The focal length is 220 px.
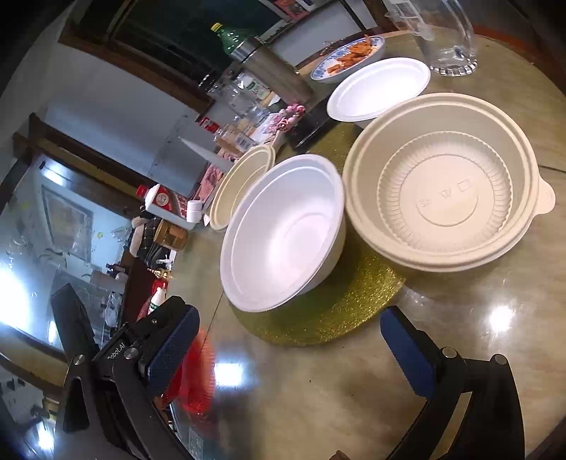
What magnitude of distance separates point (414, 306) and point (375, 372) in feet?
0.222

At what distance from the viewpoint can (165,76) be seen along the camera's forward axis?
1057 mm

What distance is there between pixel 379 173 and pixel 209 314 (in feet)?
1.211

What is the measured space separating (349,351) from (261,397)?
13.8 centimetres

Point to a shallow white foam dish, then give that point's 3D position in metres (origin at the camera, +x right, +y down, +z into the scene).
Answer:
(379, 88), at (0.116, -0.198, 0.209)

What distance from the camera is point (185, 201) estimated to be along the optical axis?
20.47 inches

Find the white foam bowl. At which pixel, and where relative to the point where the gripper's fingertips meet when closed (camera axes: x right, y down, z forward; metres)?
(283,234), offset (-0.007, -0.047, 0.120)

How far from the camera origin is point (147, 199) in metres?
0.467

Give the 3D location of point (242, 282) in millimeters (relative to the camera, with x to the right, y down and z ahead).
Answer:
(-47, 40, 215)

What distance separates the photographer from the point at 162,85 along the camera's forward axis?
1071mm

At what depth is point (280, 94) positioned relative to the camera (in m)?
0.386

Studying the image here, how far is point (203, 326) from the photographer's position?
38.2cm

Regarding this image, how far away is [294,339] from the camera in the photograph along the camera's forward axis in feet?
0.678

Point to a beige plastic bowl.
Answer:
[446,184]

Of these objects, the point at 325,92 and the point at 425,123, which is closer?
the point at 425,123

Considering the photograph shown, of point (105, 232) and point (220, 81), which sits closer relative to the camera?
point (220, 81)

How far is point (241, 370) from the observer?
0.268 metres

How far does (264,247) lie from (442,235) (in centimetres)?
18.2

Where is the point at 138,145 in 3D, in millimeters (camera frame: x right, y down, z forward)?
(-1349, -880, 1467)

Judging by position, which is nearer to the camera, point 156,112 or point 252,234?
point 252,234
